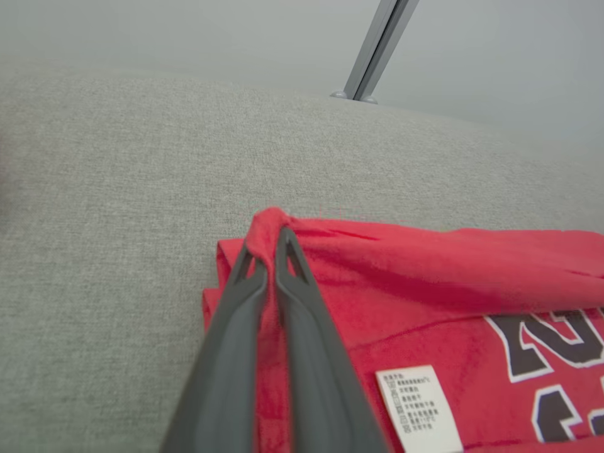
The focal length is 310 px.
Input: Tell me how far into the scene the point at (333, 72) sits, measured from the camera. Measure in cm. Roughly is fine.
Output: 58 centimetres
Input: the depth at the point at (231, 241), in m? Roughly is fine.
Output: 0.15 metres
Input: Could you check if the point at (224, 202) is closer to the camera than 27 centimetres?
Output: Yes
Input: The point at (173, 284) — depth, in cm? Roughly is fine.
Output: 14 centimetres
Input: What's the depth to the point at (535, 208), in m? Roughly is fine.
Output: 0.27 metres
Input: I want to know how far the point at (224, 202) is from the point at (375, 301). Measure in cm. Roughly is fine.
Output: 10 centimetres
